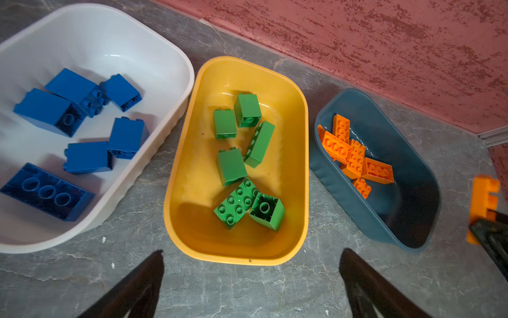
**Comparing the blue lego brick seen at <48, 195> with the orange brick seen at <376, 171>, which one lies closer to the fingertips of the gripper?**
blue lego brick

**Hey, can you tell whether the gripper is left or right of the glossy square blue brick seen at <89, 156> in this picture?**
right

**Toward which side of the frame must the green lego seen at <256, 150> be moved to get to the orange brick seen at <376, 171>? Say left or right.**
right

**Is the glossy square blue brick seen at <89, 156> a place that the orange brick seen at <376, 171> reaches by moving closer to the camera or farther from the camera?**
closer

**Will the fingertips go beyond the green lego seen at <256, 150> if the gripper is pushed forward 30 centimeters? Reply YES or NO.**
YES.

